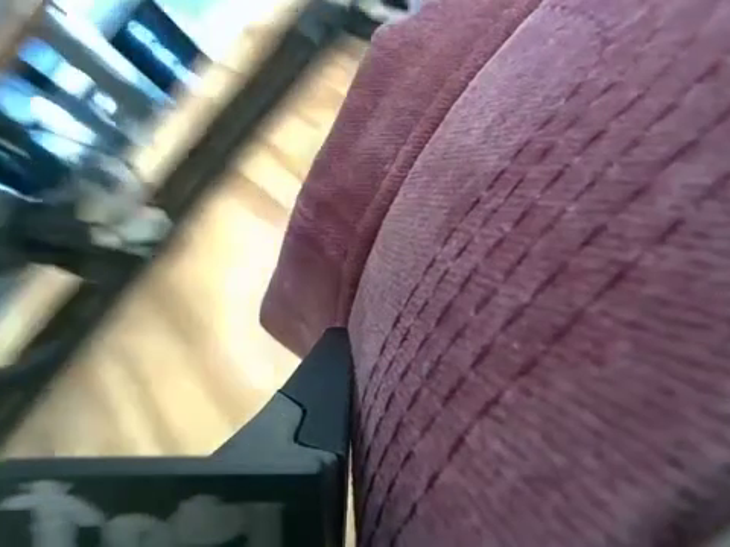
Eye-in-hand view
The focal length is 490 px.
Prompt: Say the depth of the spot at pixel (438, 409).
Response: Estimated at 7 centimeters.

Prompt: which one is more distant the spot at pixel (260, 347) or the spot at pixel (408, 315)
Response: The spot at pixel (260, 347).

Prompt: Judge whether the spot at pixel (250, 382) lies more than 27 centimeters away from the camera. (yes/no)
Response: Yes.

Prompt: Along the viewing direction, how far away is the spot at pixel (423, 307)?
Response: Its depth is about 8 centimeters.

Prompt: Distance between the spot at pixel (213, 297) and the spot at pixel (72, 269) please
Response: Estimated: 15 centimeters.

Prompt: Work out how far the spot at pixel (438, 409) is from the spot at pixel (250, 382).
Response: approx 39 centimeters

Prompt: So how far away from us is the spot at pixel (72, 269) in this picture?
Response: 48 centimeters or so.

